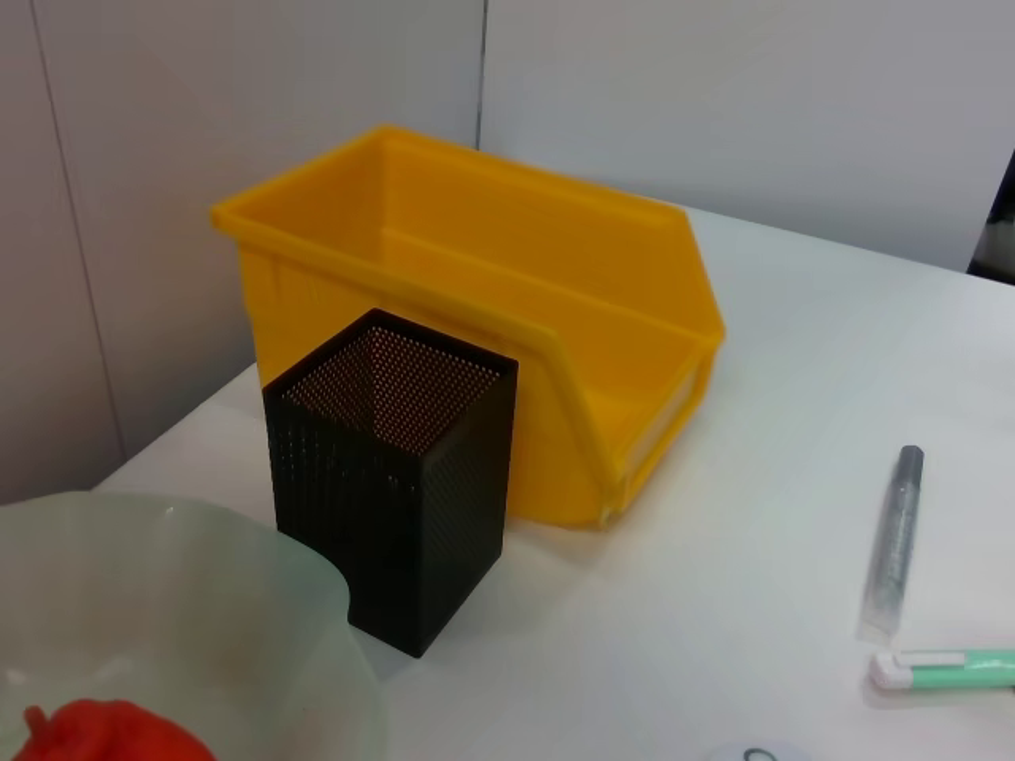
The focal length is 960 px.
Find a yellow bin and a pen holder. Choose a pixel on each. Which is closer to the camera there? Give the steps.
Yellow bin: pixel (576, 278), depth: about 51.9 cm
Pen holder: pixel (389, 424), depth: about 43.4 cm
Comparison: 43.4 < 51.9
Closer to the camera: pen holder
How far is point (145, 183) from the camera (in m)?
0.500
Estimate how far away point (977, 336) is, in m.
0.626
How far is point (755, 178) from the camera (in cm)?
76.0
